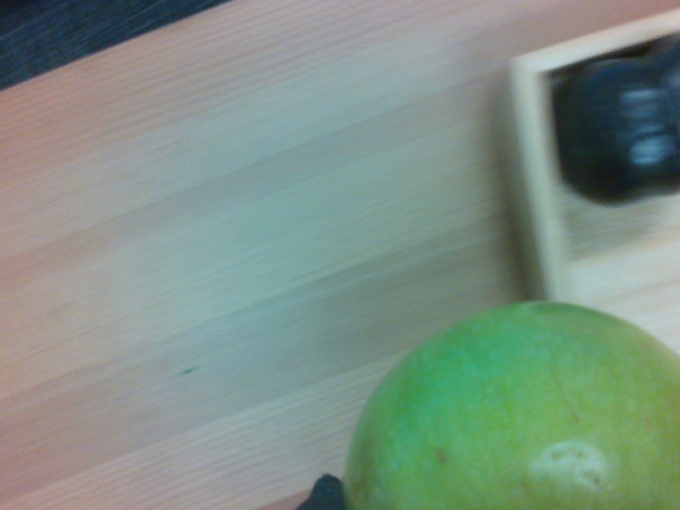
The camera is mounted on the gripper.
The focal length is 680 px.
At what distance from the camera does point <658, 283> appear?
around 28.5 centimeters

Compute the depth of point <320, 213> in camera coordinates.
around 29.2 centimeters

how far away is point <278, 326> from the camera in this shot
around 29.4 centimeters

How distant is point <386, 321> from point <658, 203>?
around 12.2 centimeters

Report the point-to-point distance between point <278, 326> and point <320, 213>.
around 5.2 centimeters

